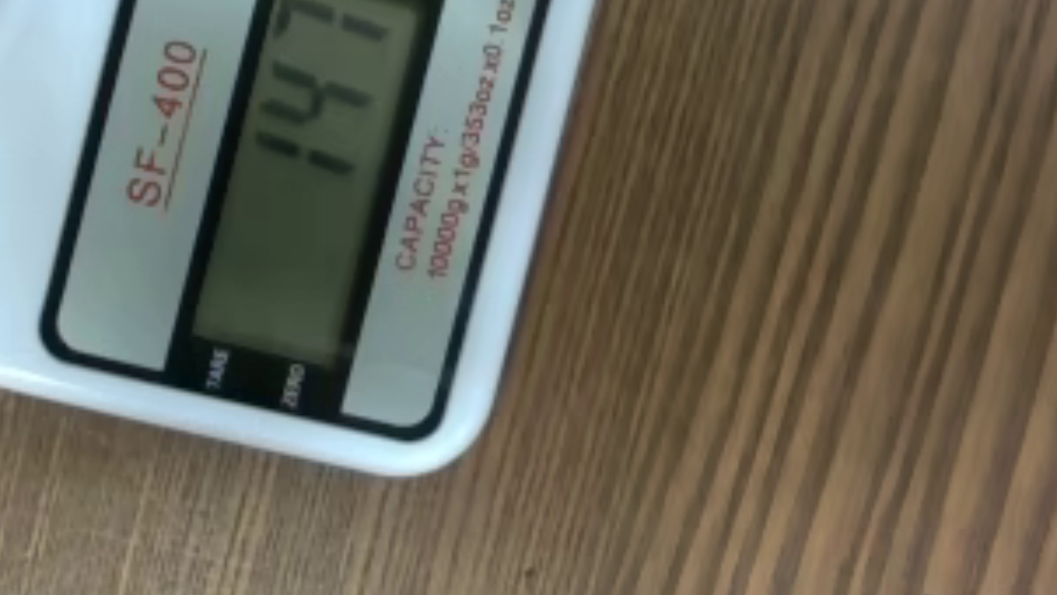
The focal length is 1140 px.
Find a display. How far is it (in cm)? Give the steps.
Position in the image: (348, 22)
Edges: (234, 147), (381, 182)
Apparent size = √((381 − 234)² + (182 − 147)²) = 151 px
Real size ≈ 2.0 cm
Depth = focal length × real size ÷ apparent size = 1140 × 2.0 ÷ 151 = 15.1 cm
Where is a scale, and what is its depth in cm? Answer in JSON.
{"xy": [106, 155], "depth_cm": 15.0}
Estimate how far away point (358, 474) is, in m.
0.174
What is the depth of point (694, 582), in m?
0.175
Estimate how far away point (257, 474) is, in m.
0.174
